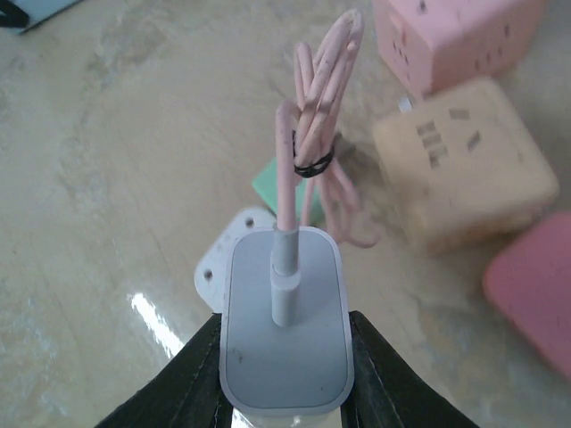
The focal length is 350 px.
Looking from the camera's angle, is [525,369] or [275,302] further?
[525,369]

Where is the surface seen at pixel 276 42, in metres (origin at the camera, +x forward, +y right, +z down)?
(0.267, -0.007, -0.131)

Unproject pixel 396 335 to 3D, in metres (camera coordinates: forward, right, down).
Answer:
(0.182, 0.058, 0.065)

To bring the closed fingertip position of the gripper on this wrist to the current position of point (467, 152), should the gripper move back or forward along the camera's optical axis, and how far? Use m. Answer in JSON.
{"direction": "forward", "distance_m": 0.045}

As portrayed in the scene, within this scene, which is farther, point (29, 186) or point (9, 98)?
point (9, 98)

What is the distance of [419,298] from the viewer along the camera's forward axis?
0.183 m

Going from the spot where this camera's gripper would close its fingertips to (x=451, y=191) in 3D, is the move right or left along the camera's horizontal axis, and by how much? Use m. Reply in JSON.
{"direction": "right", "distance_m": 0.065}

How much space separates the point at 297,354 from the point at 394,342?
0.399 feet

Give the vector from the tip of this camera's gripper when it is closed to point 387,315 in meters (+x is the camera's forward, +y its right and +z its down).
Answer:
(0.090, 0.054, 0.022)

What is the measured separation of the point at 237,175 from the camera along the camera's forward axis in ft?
0.799

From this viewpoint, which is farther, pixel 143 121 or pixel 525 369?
pixel 143 121

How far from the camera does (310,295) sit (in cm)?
8.5

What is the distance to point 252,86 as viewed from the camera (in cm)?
26.2

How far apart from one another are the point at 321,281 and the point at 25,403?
0.916 feet

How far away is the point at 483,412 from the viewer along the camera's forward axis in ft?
0.527

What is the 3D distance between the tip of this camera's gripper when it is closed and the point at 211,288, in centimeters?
12.0

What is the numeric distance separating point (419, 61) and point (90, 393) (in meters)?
0.287

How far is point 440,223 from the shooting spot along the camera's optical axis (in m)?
0.137

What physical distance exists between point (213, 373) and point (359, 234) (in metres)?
0.143

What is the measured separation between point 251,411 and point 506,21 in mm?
193

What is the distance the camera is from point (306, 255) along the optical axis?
0.297ft

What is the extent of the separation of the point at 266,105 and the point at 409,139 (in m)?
0.131

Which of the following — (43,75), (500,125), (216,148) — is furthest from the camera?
(43,75)

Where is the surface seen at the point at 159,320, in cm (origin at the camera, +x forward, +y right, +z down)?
(23.1, -8.4, 7.2)

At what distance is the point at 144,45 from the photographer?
319mm

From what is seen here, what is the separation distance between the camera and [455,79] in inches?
7.28

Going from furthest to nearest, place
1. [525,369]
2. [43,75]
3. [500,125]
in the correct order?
1. [43,75]
2. [525,369]
3. [500,125]
